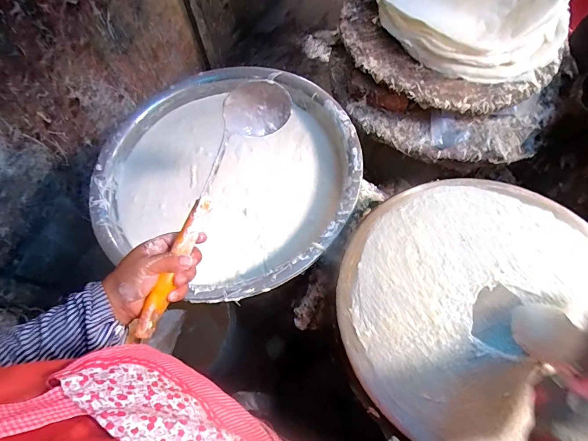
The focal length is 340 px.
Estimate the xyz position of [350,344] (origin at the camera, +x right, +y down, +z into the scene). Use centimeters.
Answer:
(7.3, 16.1, 44.9)

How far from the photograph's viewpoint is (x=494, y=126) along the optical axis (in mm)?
685

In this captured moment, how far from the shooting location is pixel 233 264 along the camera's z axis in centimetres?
61.5

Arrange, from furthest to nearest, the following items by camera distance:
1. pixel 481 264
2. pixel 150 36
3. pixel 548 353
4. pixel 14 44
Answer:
pixel 150 36
pixel 14 44
pixel 481 264
pixel 548 353

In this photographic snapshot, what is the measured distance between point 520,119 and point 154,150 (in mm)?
750

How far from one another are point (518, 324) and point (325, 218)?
316 millimetres

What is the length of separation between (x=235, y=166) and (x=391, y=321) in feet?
1.393

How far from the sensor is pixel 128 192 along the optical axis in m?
0.686

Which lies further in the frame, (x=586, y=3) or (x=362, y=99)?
(x=586, y=3)

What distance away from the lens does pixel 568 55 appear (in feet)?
2.413

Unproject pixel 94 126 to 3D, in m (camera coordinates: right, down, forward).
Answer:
(-0.715, -0.338, 1.235)

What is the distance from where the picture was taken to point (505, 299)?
0.435 meters

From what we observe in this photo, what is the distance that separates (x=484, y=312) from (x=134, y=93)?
1.383 meters

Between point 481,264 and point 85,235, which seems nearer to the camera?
point 481,264

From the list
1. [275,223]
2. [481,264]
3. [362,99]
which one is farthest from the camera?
[362,99]

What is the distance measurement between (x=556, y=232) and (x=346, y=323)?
317 millimetres

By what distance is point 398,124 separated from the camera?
27.74 inches

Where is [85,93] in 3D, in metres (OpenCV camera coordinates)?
(-0.700, -0.428, 1.158)

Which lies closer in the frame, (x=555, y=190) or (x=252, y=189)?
(x=252, y=189)

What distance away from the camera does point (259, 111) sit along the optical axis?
49.9 cm

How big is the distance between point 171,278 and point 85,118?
1056 millimetres

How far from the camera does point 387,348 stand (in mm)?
433

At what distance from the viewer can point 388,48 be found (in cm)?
70.8
